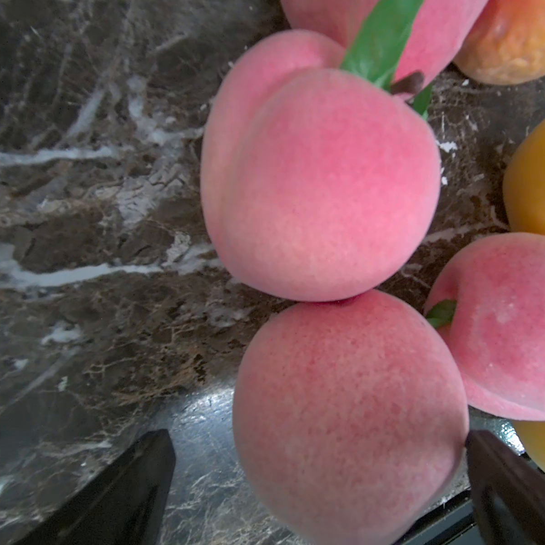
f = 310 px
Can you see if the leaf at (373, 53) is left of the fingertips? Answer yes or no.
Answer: No.
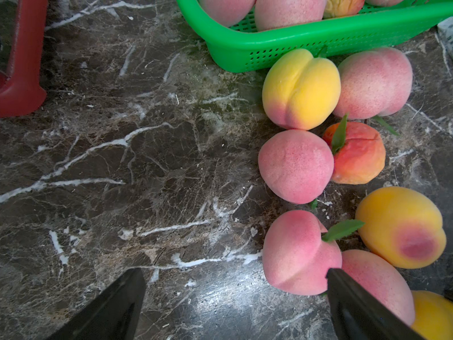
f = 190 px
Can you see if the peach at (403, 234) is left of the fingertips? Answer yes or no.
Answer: No.
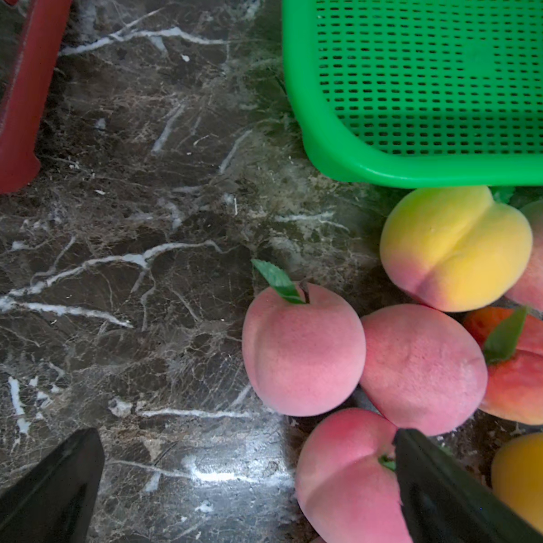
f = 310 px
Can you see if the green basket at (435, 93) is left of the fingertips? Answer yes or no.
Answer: No.
